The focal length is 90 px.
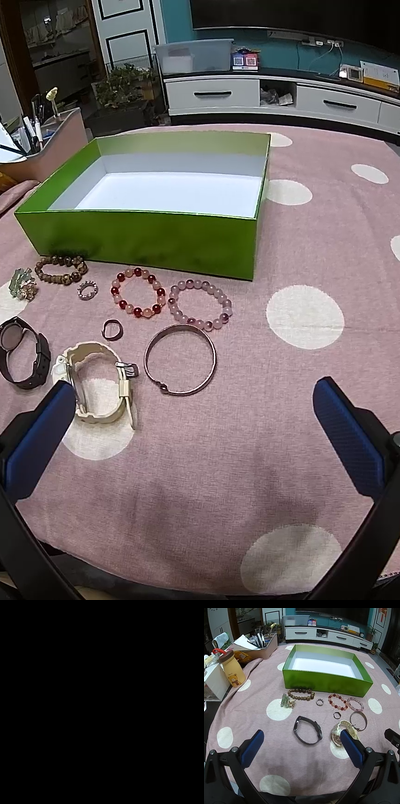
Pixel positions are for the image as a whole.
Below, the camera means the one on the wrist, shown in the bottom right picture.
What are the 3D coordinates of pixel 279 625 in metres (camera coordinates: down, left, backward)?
(-1.610, 0.442, -1.279)

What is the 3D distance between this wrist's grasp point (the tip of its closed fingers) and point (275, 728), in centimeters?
11.0

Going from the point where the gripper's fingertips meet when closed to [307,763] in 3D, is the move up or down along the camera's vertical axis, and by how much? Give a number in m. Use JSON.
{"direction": "down", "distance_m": 0.095}

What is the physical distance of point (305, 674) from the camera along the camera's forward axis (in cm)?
23.3

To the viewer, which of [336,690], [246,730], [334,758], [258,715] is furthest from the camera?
[336,690]

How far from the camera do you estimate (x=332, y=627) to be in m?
1.399

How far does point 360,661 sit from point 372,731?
10.35 inches

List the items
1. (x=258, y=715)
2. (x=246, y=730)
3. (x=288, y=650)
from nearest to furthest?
(x=246, y=730) → (x=258, y=715) → (x=288, y=650)

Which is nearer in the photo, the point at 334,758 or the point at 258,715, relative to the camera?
the point at 334,758

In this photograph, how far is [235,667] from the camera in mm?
246

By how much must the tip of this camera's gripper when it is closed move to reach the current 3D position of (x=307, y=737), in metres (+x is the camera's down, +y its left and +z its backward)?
(0.043, -0.015, -0.076)

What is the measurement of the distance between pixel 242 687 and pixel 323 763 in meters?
0.354

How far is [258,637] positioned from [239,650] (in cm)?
13.1

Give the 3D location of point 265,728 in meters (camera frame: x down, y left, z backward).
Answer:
(0.057, 0.090, -0.216)

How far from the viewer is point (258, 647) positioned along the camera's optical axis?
34.0 cm

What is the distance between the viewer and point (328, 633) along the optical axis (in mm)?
1354

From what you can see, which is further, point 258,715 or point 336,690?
point 336,690

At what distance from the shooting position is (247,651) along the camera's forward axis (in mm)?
319

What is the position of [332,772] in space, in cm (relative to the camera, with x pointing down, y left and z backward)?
(15.0, -6.8, -16.0)

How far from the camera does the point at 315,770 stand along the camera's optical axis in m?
0.165

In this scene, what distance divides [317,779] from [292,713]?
17.5cm

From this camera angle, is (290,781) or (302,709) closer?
(290,781)

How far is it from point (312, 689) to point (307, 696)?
0.113 ft

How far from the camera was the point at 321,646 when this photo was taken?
330mm

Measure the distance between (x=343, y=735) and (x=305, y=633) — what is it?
1.909m

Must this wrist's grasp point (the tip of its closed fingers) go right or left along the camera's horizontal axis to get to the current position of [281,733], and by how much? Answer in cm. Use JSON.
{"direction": "left", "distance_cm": 4.8}

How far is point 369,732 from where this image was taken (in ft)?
0.689
